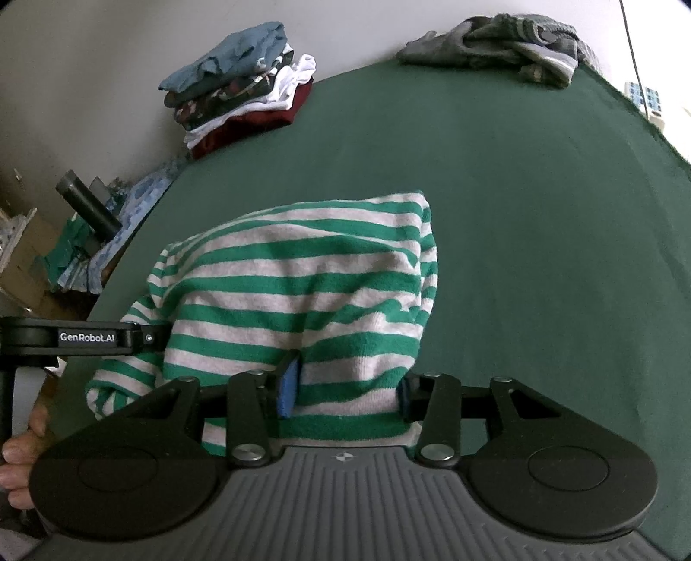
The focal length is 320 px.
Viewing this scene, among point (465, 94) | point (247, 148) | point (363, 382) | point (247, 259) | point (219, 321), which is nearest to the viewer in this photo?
point (363, 382)

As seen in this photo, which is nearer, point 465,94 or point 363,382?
point 363,382

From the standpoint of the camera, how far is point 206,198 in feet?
1.461

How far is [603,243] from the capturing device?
0.166 meters

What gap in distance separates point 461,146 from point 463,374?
0.741 ft

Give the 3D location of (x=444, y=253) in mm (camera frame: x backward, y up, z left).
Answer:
(-216, 21, -67)

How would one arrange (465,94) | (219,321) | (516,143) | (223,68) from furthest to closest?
(223,68)
(465,94)
(516,143)
(219,321)

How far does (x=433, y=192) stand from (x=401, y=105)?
212 millimetres

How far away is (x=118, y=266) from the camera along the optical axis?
461 mm

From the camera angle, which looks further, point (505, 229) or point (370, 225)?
point (505, 229)

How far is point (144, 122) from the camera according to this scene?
755 millimetres

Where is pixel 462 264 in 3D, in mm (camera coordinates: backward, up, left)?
(-205, 13, -76)

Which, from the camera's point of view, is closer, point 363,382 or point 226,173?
point 363,382

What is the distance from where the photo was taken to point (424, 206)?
175 millimetres

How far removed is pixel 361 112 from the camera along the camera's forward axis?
41.8 centimetres

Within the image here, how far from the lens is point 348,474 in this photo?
0.052 metres

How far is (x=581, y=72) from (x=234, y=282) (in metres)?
0.518

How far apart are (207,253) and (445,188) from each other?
0.633 ft

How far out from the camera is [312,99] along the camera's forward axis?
1.791 feet

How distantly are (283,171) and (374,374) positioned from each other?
34.3 centimetres

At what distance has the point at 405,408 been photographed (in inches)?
3.72

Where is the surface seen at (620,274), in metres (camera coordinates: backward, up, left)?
(-0.149, 0.006, -0.172)

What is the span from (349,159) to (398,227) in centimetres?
21.3
